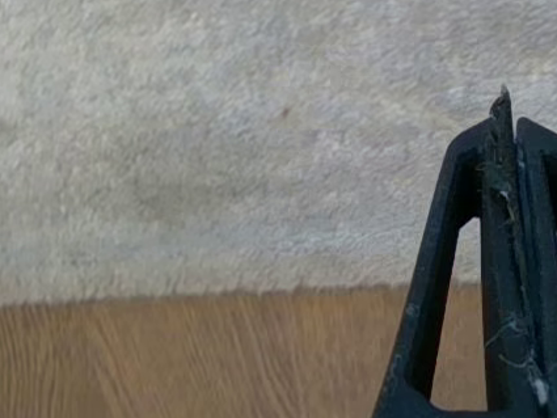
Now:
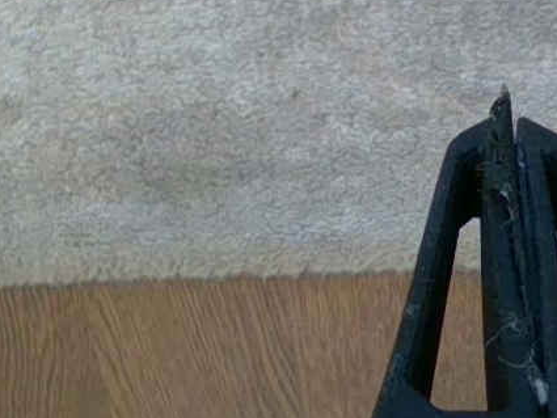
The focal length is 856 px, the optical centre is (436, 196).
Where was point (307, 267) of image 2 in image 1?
[302, 282]
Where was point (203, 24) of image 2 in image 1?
[193, 44]
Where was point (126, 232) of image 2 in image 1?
[122, 250]
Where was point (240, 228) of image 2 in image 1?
[234, 245]
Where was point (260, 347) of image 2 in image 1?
[257, 362]
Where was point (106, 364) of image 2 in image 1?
[106, 380]
